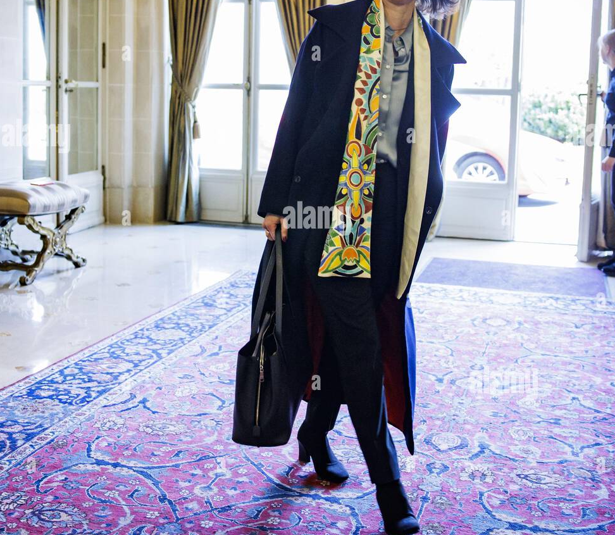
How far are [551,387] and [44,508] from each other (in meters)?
2.26

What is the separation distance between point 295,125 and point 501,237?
5.74 metres

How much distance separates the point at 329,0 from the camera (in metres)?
7.91

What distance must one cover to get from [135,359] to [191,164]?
4502 mm

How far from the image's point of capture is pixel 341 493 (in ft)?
9.37

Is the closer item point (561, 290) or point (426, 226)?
point (426, 226)

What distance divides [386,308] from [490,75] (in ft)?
18.7

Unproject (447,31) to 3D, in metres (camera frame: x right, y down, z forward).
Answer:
(1.20, -2.02, 7.65)

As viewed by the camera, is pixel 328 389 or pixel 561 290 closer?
pixel 328 389

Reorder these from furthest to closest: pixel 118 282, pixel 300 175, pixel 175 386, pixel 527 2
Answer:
pixel 527 2 → pixel 118 282 → pixel 175 386 → pixel 300 175

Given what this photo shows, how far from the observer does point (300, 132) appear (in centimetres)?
259

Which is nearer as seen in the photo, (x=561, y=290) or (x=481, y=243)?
(x=561, y=290)

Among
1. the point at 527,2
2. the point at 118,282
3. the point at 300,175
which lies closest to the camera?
the point at 300,175

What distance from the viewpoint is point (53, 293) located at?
553 centimetres

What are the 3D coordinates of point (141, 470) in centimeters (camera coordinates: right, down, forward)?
(-55, 67, 299)

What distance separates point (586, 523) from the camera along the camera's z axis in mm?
2643

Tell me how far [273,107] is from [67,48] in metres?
2.00

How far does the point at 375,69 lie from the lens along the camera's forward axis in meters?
2.54

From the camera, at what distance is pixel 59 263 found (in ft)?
21.2

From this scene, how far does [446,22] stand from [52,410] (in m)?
5.38

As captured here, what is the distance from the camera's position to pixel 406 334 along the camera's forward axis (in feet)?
8.70

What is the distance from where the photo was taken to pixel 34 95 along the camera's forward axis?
6941 millimetres

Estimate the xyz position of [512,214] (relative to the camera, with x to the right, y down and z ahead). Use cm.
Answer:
(183, -47, 800)
